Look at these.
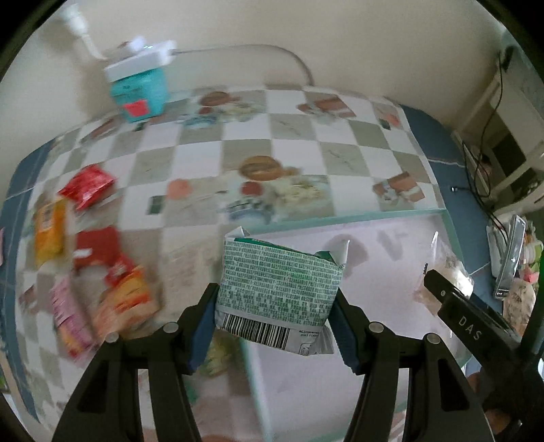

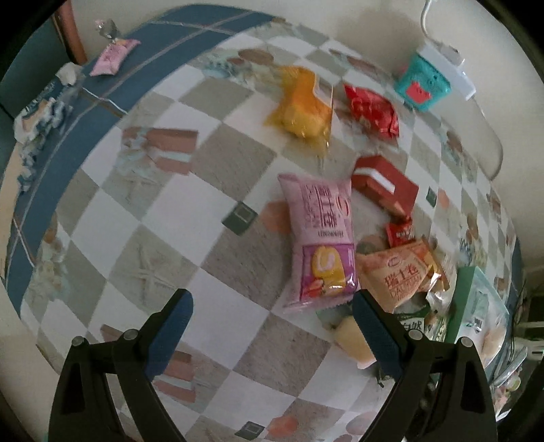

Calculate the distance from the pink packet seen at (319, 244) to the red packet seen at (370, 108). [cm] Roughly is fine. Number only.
18
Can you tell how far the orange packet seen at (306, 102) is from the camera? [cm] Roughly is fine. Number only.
15
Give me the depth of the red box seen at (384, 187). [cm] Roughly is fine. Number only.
17
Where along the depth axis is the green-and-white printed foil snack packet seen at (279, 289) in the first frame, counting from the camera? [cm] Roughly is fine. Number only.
9
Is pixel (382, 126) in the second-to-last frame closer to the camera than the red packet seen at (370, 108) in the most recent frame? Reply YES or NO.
NO
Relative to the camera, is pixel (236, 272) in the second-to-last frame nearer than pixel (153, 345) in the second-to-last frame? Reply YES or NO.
NO
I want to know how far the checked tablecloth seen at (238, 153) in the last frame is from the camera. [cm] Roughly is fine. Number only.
18
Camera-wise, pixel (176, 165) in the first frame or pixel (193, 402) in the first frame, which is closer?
pixel (193, 402) in the first frame
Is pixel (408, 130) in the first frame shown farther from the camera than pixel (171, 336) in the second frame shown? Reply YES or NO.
YES
